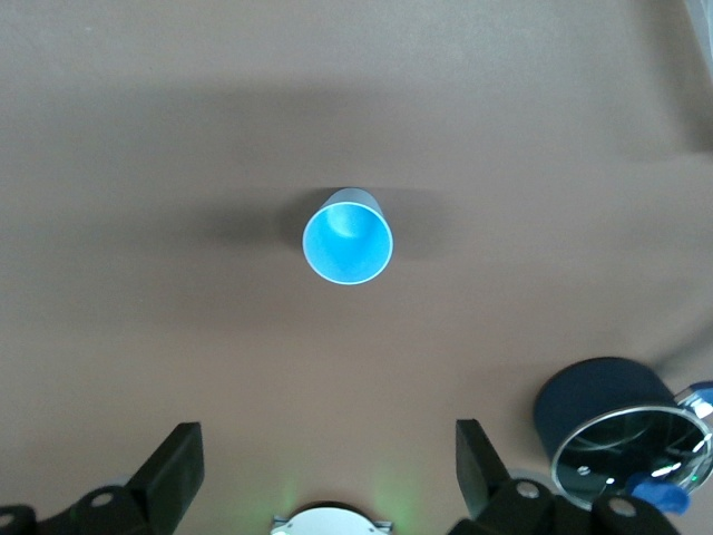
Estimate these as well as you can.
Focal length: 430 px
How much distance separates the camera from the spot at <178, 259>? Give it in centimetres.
The spot at <178, 259> sits about 47.2 centimetres away.
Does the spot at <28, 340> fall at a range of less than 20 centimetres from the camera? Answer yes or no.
No.
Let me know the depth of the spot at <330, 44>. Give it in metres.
Depth: 0.370 metres.
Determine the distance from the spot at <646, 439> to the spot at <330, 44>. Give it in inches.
About 22.0 inches apart.
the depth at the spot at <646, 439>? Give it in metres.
It's roughly 0.509 metres from the lens.
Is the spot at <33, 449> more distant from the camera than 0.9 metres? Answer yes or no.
No.
